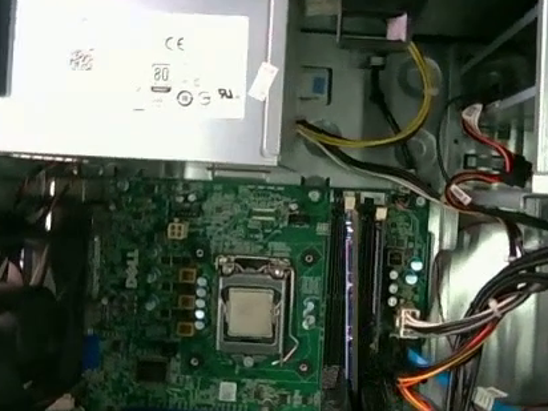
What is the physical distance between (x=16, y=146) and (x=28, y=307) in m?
0.086

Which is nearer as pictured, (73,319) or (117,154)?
(117,154)

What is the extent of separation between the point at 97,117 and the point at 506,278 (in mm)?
235

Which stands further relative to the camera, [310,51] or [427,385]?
[310,51]

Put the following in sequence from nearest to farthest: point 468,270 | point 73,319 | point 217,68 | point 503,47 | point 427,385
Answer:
point 217,68 < point 503,47 < point 73,319 < point 427,385 < point 468,270

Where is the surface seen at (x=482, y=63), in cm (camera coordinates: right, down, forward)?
(12.7, -8.7, 30.9)

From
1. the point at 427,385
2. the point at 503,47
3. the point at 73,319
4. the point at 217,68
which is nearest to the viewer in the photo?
the point at 217,68

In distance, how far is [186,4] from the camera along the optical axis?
8.64 inches

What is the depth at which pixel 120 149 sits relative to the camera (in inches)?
8.88

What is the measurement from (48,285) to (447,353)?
24.7 centimetres

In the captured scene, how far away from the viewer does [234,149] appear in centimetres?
22.1

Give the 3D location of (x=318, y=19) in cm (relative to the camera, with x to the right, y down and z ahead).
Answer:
(2.9, -12.0, 33.5)

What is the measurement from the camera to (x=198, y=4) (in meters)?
0.219

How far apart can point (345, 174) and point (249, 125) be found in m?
0.156

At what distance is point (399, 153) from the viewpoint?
1.186ft

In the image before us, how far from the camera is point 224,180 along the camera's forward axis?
1.207 feet

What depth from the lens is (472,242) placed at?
0.364 metres

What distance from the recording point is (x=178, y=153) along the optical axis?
223mm

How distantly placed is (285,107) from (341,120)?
140 mm

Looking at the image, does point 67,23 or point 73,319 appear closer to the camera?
point 67,23

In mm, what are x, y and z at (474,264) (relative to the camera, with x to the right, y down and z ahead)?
(142, 42, 365)

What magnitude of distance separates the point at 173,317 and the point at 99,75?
19.6cm

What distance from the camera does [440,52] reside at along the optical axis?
13.90 inches
